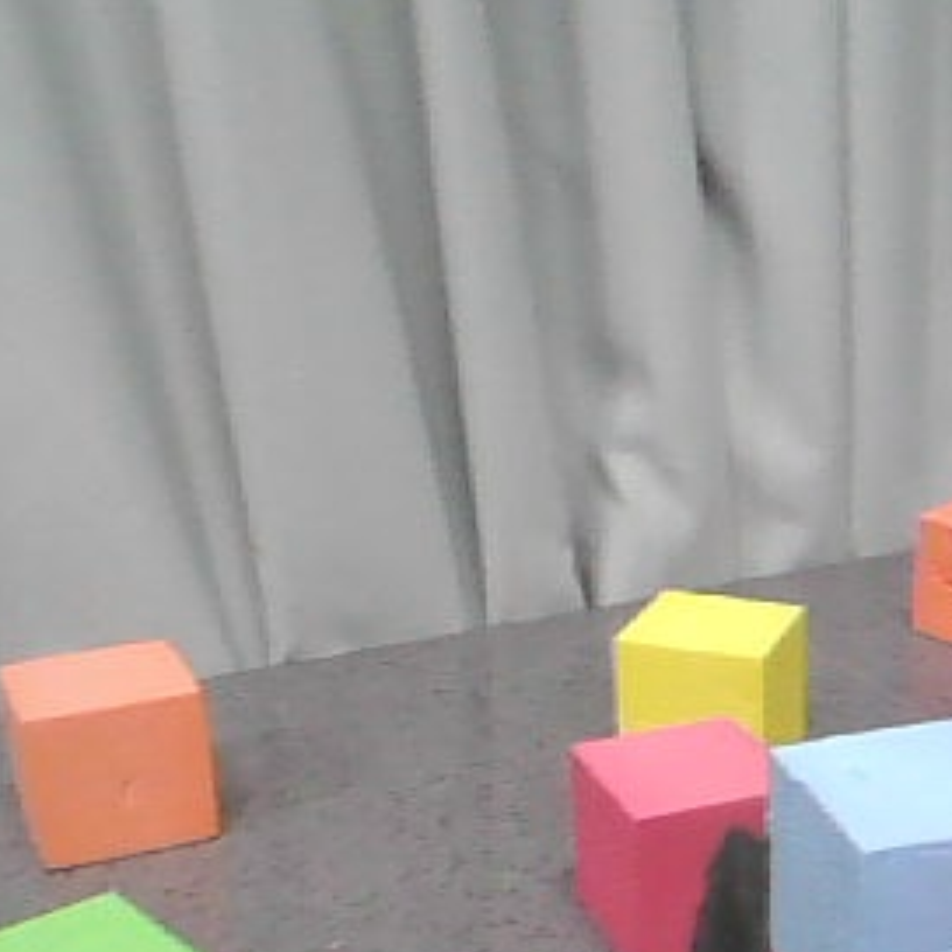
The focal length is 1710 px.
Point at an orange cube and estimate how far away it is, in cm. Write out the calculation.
Location: (110, 729)
Opposite edges: (95, 648), (128, 852)
Span in pixels = sqrt((128 - 95)**2 + (852 - 648)**2) = 207 px
Actual span ~ 7.9 cm
Depth = focal length * actual span / span in pixels = 1710 * 7.9 / 207 = 65.3 cm
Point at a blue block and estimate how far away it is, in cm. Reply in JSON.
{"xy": [932, 852], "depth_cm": 39.5}
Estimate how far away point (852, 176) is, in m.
0.86
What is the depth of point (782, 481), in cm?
91.1
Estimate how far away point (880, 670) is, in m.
0.80
